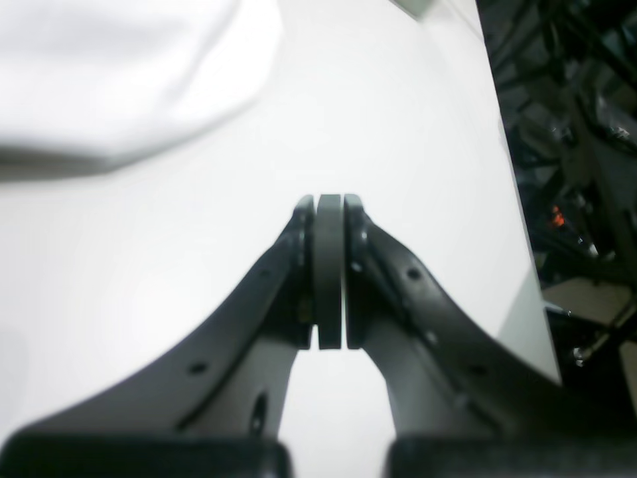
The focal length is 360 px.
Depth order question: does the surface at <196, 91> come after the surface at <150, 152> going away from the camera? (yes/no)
Yes.
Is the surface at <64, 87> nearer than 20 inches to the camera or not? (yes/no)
Yes.
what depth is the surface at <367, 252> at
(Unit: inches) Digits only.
4
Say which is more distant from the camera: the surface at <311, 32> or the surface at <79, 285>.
surface at <311, 32>
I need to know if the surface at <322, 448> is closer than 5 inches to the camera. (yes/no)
No.
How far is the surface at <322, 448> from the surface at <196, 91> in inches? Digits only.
10
